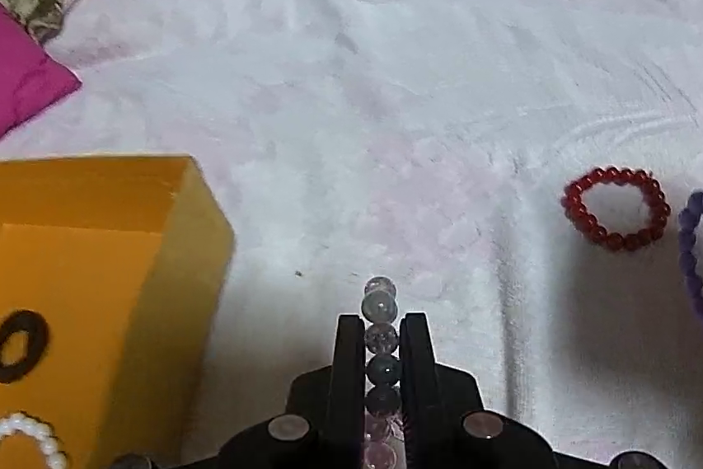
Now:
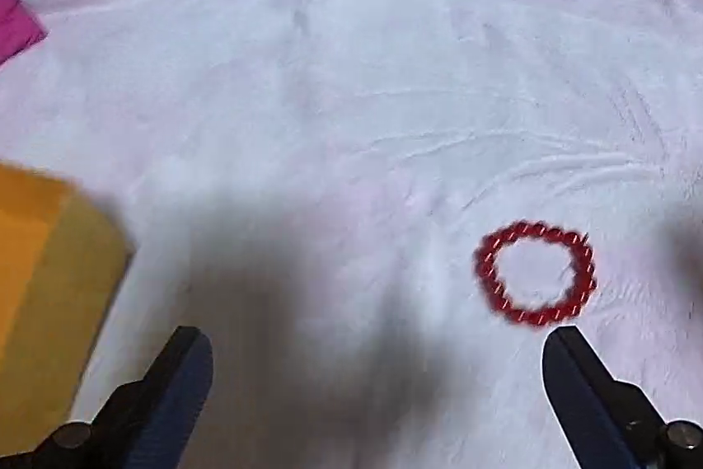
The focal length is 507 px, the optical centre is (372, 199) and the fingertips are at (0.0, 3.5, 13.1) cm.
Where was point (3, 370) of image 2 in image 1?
[125, 357]
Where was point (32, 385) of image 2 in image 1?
[152, 374]
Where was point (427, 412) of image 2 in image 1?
[561, 333]
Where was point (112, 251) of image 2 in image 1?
[224, 235]
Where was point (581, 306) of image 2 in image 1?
[663, 228]
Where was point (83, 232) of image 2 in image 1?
[198, 209]
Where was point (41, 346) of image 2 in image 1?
[162, 329]
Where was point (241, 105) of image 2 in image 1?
[307, 113]
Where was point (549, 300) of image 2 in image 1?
[635, 228]
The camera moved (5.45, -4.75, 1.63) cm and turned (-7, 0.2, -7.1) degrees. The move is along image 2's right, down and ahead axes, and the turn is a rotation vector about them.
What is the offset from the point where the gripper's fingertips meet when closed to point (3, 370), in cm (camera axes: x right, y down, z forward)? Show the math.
In image 1: (125, 357)
Lens distortion: too large to triangulate
Depth ≈ 15.5 cm
Right of the camera ≈ -14.8 cm
Down from the camera ≈ 6.9 cm
From the fingertips = (right, down, depth) − fingertips = (-14.8, 6.9, 15.5) − (0.0, 3.5, 13.1) = (-14.8, 3.4, 2.4) cm
Between the fingers? no
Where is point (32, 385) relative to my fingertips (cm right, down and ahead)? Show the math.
In image 1: (152, 374)
Lens distortion: too large to triangulate
Depth ≈ 17.3 cm
Right of the camera ≈ -14.8 cm
Down from the camera ≈ 8.1 cm
From the fingertips = (right, down, depth) − fingertips = (-14.8, 8.1, 17.3) − (0.0, 3.5, 13.1) = (-14.8, 4.6, 4.2) cm
Between the fingers? no
